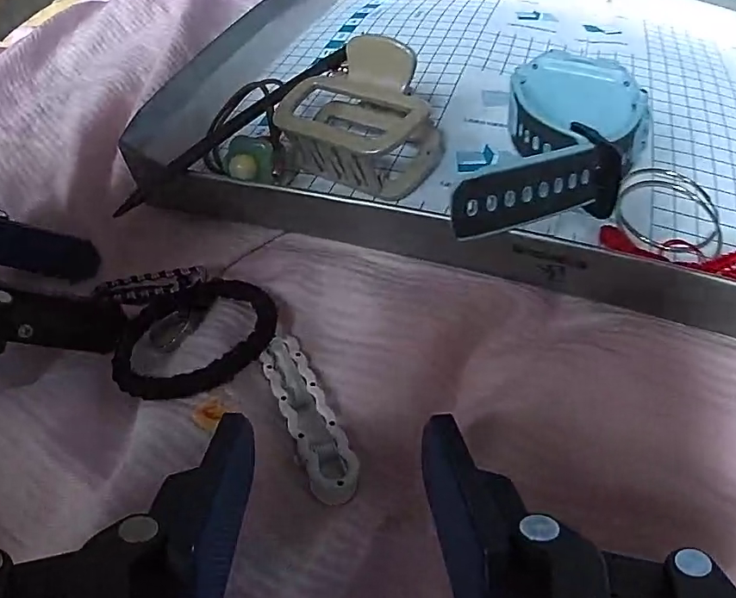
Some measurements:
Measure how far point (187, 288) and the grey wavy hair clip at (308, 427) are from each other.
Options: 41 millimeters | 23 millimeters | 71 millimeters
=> 71 millimeters
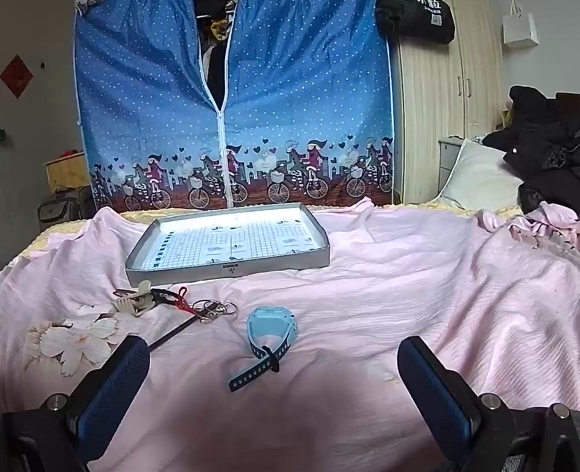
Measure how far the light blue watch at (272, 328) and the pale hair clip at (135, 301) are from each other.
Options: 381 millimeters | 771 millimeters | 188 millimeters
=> 188 millimeters
